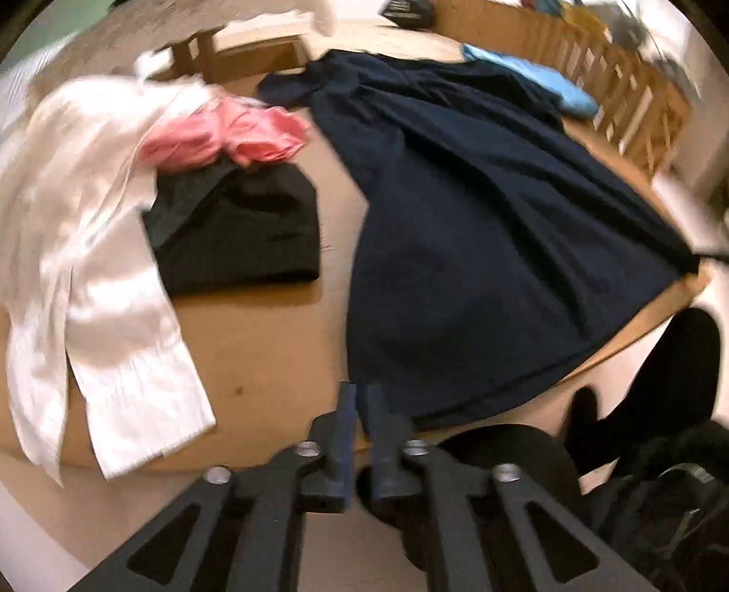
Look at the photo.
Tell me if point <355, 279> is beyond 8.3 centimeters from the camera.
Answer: yes
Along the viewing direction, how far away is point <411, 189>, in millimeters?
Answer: 256 millimeters
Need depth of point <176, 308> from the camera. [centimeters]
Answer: 18.9 centimeters
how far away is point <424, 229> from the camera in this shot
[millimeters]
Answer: 225 millimeters
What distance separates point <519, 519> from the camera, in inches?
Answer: 1.8 inches
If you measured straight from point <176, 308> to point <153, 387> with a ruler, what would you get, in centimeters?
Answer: 6.3 centimeters
